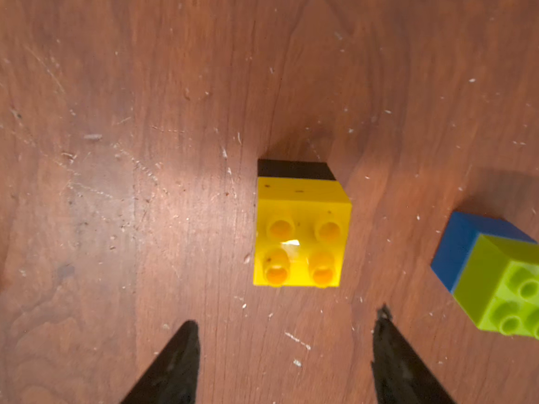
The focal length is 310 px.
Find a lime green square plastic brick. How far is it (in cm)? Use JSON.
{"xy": [514, 289], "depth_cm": 11.9}
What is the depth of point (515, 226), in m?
0.151
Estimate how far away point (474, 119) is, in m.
0.139
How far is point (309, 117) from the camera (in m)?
0.132
